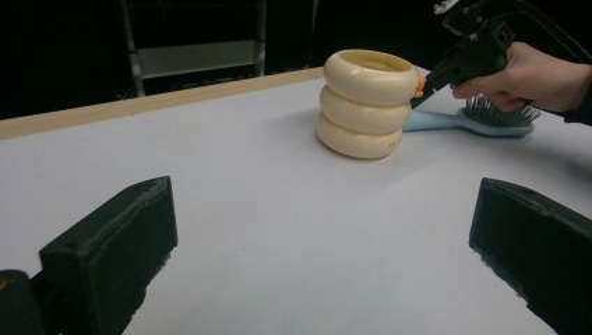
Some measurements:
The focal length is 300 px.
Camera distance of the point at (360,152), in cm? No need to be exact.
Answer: About 33 cm
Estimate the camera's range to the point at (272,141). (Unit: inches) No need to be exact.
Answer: About 14 in
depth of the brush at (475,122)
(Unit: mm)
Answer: About 420 mm
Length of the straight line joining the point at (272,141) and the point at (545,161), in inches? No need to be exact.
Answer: About 14 in
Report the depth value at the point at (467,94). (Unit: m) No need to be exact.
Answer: About 0.38 m
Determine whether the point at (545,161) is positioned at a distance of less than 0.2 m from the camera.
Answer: No
